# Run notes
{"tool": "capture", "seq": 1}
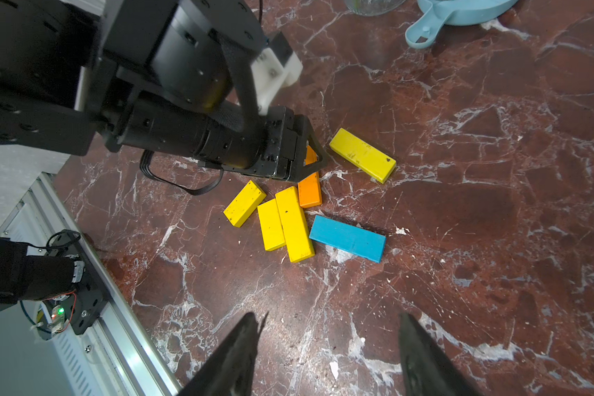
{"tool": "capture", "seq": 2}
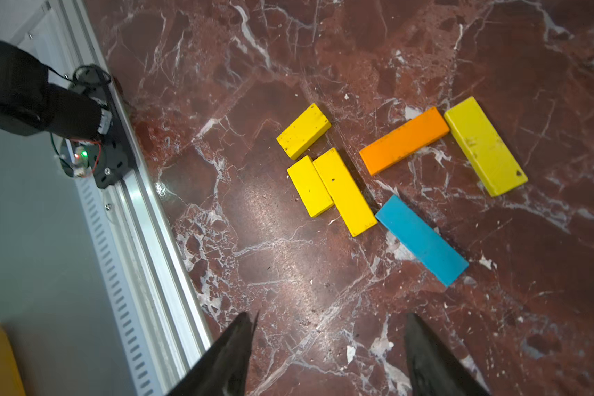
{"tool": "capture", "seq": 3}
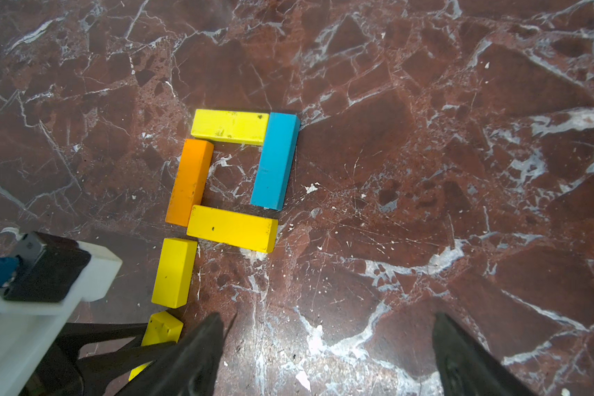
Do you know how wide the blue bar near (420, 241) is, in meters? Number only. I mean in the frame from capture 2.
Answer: 0.029
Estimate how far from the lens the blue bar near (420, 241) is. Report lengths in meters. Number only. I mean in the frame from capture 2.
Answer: 0.228
